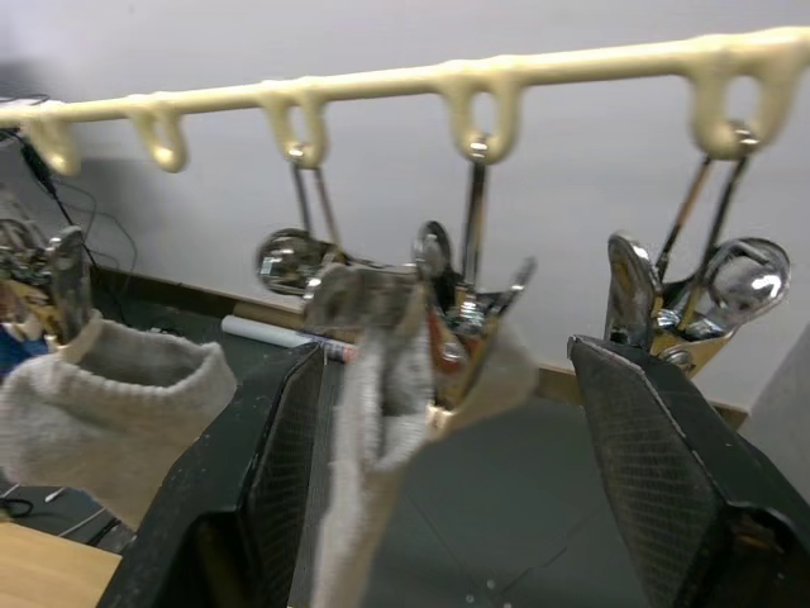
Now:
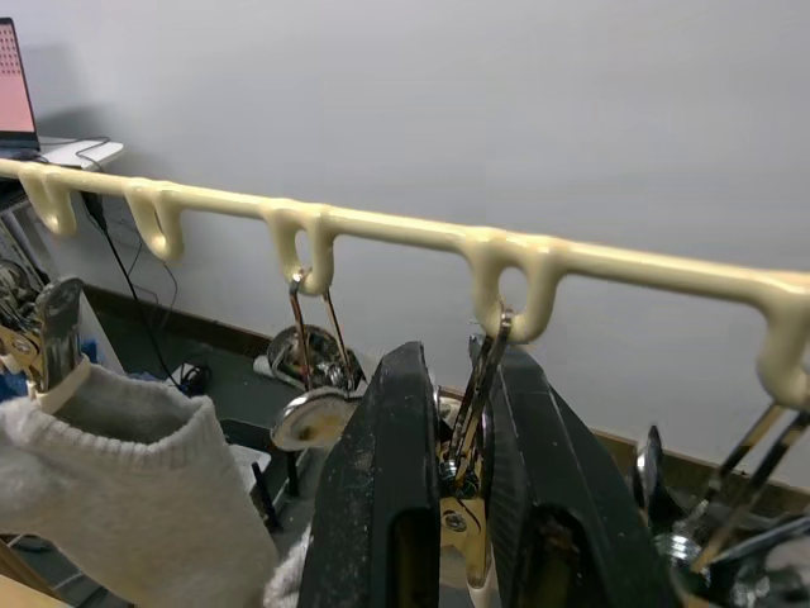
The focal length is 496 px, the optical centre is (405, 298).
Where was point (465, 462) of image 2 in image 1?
moved
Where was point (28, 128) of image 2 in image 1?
out of view
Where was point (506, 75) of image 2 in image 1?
[455, 19]
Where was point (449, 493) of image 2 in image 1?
moved
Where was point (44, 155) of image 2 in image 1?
out of view
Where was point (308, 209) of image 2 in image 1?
moved
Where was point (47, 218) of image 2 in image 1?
moved
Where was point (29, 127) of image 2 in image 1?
out of view
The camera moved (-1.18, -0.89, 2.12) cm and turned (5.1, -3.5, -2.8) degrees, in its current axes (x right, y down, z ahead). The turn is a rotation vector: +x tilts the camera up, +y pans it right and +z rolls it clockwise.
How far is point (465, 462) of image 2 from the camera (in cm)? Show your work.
In image 1: it moved, so can't triangulate
Depth ≈ 8.4 cm
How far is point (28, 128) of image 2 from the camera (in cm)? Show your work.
In image 1: out of view, so can't triangulate
Depth ≈ 91.3 cm
